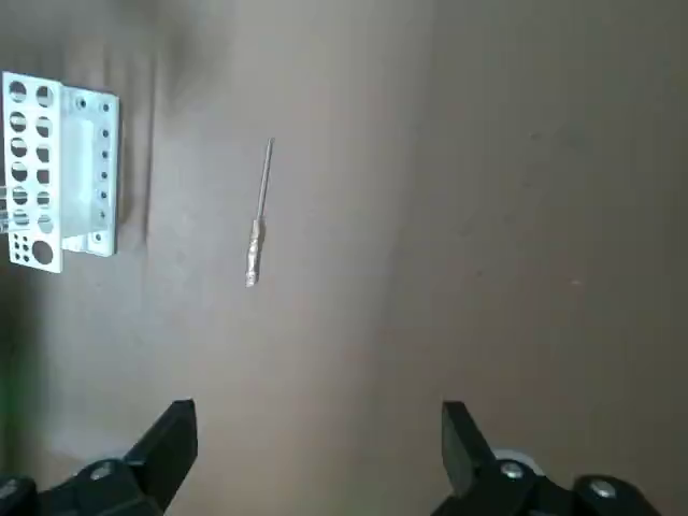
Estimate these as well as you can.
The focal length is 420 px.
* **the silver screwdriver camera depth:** 549 millimeters.
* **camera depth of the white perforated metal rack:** 477 millimeters.
